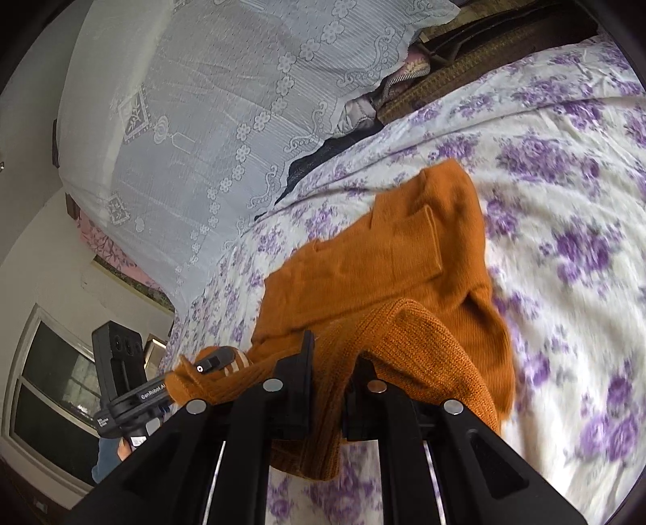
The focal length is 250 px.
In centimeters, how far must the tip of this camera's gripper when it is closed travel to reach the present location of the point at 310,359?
2.9

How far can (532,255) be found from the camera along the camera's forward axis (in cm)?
12.1

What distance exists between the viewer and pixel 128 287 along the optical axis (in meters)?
1.420

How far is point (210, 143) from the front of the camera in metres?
0.554

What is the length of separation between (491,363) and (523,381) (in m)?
0.023

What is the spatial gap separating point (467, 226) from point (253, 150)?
58.1cm

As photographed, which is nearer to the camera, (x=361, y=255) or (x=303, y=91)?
(x=361, y=255)

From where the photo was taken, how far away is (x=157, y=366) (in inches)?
53.06

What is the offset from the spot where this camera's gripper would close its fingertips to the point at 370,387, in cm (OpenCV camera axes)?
(1.5, 0.4, -4.7)

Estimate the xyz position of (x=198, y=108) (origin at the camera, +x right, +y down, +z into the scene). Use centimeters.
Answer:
(-32.5, -42.7, 47.2)

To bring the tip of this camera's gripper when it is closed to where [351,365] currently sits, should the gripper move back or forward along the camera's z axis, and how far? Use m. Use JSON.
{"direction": "back", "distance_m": 0.032}

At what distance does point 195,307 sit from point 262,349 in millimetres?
712

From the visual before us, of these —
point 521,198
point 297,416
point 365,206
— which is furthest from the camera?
point 365,206

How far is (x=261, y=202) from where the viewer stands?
69.3cm

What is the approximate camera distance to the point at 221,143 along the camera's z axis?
556 millimetres

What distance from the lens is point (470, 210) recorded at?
0.519 ft

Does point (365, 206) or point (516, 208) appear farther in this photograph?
point (365, 206)

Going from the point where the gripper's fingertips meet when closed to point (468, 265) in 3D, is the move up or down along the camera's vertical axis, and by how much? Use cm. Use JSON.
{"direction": "up", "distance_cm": 4.3}

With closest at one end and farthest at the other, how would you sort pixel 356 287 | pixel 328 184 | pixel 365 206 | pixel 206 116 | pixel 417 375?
pixel 417 375 < pixel 356 287 < pixel 365 206 < pixel 328 184 < pixel 206 116

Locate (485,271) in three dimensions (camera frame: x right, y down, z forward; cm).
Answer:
(10.3, -0.2, 13.7)

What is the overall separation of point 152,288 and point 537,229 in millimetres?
1978

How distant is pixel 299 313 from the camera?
274mm

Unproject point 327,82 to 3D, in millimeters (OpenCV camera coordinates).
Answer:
(5, -393, 399)

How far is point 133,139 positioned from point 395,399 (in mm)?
897

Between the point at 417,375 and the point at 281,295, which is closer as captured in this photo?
the point at 417,375

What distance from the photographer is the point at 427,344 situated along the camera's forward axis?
102mm
